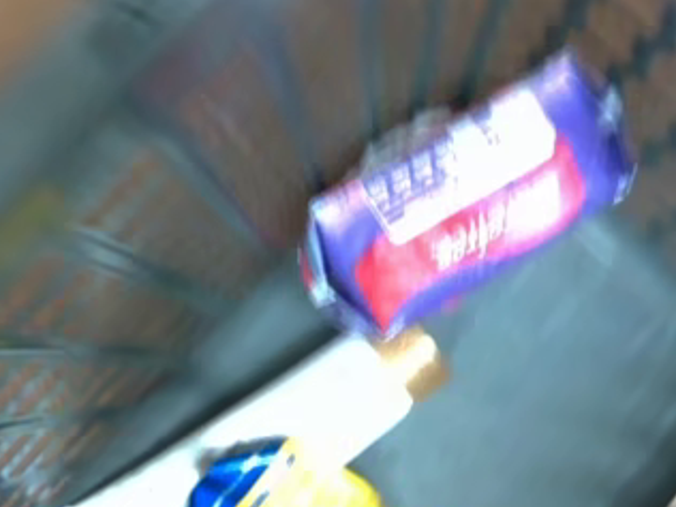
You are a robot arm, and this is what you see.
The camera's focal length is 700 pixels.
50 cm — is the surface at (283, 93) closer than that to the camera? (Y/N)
Y

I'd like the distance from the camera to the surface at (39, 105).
approx. 14.1 cm

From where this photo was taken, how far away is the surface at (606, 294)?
approx. 38.0 cm

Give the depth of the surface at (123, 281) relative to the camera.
approx. 22.4 cm

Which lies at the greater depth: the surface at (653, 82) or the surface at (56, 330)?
the surface at (653, 82)

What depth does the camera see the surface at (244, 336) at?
approx. 37.3 cm

